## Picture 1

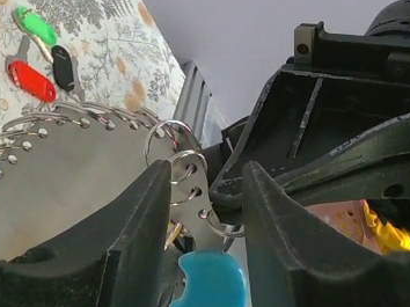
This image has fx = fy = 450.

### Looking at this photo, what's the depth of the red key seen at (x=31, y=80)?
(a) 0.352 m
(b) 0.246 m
(a) 0.352 m

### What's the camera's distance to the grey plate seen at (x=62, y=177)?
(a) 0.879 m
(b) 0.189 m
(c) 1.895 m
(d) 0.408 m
(b) 0.189 m

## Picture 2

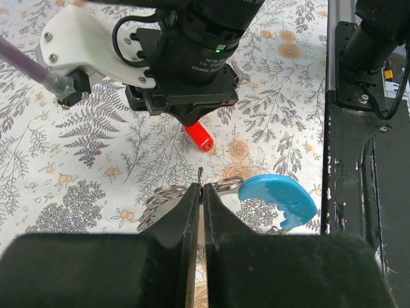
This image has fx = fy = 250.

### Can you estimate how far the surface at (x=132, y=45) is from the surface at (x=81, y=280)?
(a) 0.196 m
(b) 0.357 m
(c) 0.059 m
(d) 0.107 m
(a) 0.196 m

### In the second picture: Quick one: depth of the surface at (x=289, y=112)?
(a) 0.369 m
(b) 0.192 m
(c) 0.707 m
(a) 0.369 m

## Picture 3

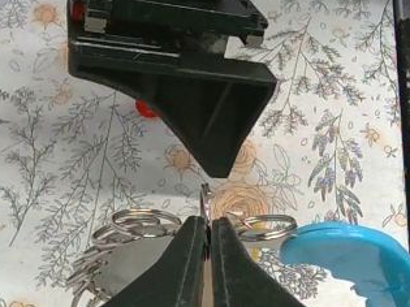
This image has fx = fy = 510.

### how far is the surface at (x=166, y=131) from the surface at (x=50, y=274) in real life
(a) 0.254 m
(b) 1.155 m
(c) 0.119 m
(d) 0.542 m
(c) 0.119 m

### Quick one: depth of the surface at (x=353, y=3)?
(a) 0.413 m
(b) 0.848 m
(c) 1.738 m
(a) 0.413 m

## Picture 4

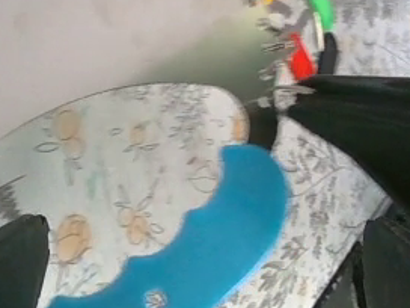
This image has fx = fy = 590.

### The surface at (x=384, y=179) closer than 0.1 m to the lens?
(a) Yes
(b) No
(b) No

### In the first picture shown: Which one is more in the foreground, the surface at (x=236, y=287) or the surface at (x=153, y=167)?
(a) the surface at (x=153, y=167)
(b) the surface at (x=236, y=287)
(a) the surface at (x=153, y=167)

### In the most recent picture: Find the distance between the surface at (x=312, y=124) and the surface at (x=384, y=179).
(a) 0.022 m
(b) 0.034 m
(b) 0.034 m

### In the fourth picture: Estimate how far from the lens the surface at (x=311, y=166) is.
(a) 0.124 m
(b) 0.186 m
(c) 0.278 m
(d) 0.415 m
(d) 0.415 m

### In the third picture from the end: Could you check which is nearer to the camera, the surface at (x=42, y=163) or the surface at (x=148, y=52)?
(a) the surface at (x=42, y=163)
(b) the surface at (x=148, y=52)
(b) the surface at (x=148, y=52)

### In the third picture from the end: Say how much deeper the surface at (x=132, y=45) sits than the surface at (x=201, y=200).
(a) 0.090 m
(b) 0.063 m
(b) 0.063 m

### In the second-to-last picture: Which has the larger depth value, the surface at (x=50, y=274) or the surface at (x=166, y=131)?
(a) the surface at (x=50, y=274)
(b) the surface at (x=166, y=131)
(b) the surface at (x=166, y=131)

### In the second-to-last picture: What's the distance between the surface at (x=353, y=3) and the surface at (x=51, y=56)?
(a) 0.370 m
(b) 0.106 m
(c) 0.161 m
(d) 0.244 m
(d) 0.244 m

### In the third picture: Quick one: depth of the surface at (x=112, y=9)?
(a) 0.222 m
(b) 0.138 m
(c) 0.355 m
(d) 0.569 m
(a) 0.222 m

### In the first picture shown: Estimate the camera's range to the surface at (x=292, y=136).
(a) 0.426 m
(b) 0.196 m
(b) 0.196 m

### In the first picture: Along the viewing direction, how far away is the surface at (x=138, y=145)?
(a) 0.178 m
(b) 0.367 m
(a) 0.178 m

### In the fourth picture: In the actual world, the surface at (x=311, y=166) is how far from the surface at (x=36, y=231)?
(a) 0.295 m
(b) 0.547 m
(a) 0.295 m

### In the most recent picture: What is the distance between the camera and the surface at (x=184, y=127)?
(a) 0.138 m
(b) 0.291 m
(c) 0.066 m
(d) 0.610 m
(b) 0.291 m

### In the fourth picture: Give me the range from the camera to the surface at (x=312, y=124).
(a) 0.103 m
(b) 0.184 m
(b) 0.184 m

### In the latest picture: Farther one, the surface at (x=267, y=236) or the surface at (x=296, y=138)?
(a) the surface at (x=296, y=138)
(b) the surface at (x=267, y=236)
(a) the surface at (x=296, y=138)

